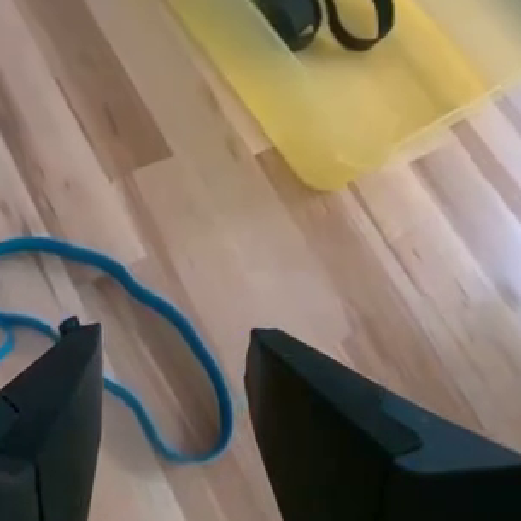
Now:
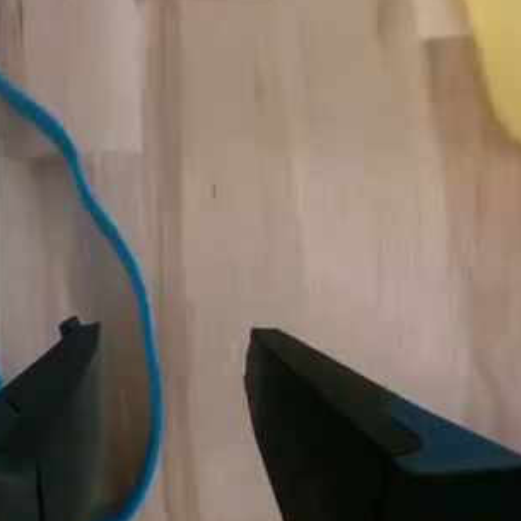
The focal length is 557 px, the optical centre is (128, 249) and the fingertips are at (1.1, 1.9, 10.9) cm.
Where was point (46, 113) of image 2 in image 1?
[95, 252]
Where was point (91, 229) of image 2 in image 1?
[141, 307]
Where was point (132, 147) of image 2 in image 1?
[141, 255]
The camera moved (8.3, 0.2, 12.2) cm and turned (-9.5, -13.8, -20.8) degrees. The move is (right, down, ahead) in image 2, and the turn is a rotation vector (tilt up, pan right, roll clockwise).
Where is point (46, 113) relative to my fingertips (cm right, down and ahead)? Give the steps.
Match in image 1: (95, 252)
Lens distortion: small
Corrected for the turn = (95, 252) rotated by (9.5, 13.8, 20.8) degrees = (246, 172)
Shift in x = 246 − 46 = 200 px
Pixels from centre = 246 − 128 = 118 px
Depth = (focal length × move right − pixels from centre × move ahead) / shift = (557 × 8.3 − 118 × 12.2) / 200 = (4623.1 − 1439.6) / 200 = 3183.5 / 200 = 15.9 cm
Right of the camera = (x − centre x) × depth / focal length = (46 − 128) × 15.9 / 557 = -2.3 cm
Down from the camera = (y − centre y) × depth / focal length = (113 − 249) × 15.9 / 557 = -3.9 cm
From the fingertips = (right, down, depth) − fingertips = (-2.3, -3.9, 15.9) − (1.1, 1.9, 10.9) = (-3.4, -5.8, 5.0) cm
Is that point where the fingertips would close? no
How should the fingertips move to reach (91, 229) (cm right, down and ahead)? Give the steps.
Match in image 1: (141, 307)
Lens distortion: small
Corrected for the turn = (141, 307) rotated by (9.5, 13.8, 20.8) degrees = (270, 242)
Shift in x = 270 − 91 = 179 px
Pixels from centre = 270 − 128 = 142 px
Depth = (focal length × move right − pixels from centre × move ahead) / shift = (557 × 8.3 − 142 × 12.2) / 179 = (4623.1 − 1732.4) / 179 = 2890.7 / 179 = 16.1 cm
Right of the camera = (x − centre x) × depth / focal length = (91 − 128) × 16.1 / 557 = -1.1 cm
Down from the camera = (y − centre y) × depth / focal length = (229 − 249) × 16.1 / 557 = -0.6 cm
From the fingertips = (right, down, depth) − fingertips = (-1.1, -0.6, 16.1) − (1.1, 1.9, 10.9) = (-2.2, -2.5, 5.2) cm
Is that point where the fingertips would close? no
